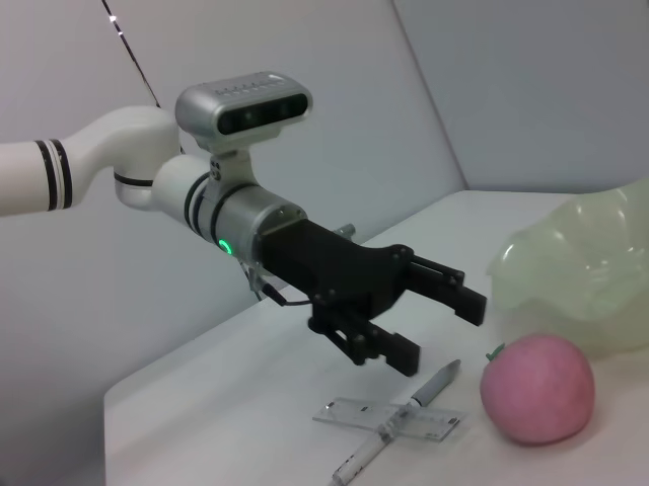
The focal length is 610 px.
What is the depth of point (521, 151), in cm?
81.0
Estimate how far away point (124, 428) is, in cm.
66.7
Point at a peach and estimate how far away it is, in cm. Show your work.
Location: (536, 391)
Endpoints: (485, 409), (593, 370)
Size in the image = √((593 − 485)² + (409 − 370)²) = 115 px
Physical size ≈ 6.6 cm
Depth = focal length × physical size / size in the image = 610 × 6.6 / 115 = 35.0 cm
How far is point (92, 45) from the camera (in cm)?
77.9
